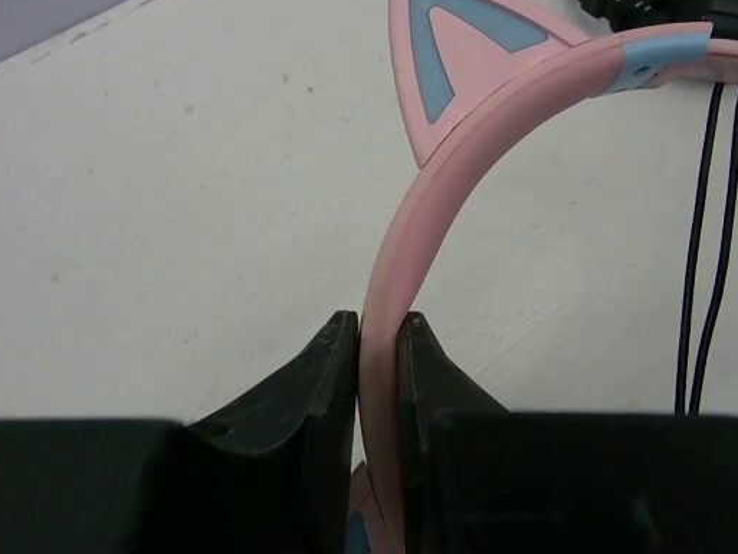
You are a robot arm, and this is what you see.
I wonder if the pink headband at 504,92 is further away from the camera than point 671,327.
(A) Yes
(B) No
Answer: (B)
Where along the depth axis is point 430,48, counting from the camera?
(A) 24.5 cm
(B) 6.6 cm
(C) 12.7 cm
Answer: (C)
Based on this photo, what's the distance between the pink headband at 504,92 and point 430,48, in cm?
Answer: 2.0 cm.
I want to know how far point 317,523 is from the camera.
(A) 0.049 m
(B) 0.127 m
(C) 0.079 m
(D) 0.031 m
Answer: (C)
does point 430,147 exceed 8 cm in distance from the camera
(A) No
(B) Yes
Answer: (B)
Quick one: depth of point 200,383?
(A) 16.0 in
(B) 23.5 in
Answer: (A)
